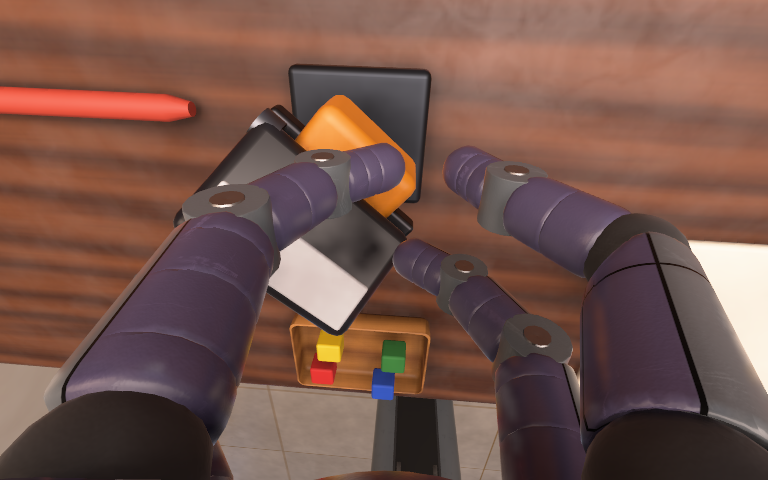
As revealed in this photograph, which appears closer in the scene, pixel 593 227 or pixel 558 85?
pixel 593 227

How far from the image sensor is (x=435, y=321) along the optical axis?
1.339 feet

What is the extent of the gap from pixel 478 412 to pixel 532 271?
65.12 inches

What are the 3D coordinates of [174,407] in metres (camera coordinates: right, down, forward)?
(-0.027, 0.022, 0.045)

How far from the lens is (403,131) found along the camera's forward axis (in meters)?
0.28

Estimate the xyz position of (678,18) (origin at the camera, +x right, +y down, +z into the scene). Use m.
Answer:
(0.205, -0.154, 0.241)

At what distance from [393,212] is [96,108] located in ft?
0.87

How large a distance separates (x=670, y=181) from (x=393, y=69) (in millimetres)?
258

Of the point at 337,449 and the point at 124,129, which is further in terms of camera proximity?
the point at 337,449

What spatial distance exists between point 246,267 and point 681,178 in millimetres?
371

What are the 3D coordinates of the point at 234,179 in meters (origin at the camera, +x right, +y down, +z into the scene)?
(-0.074, -0.030, 0.172)

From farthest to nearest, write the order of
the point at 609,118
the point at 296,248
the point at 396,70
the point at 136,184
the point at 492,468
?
the point at 492,468 → the point at 136,184 → the point at 609,118 → the point at 396,70 → the point at 296,248

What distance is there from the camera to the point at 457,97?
278mm

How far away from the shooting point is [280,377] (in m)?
0.48

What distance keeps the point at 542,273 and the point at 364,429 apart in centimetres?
186.1

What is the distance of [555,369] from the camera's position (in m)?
0.10

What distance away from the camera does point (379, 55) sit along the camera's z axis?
10.48 inches

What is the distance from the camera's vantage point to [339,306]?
193mm

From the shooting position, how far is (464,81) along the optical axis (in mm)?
272

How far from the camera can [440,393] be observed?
18.84 inches

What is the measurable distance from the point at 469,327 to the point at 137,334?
0.10m

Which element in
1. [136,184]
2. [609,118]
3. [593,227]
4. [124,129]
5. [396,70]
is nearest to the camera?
[593,227]

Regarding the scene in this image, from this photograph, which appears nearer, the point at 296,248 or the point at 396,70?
the point at 296,248
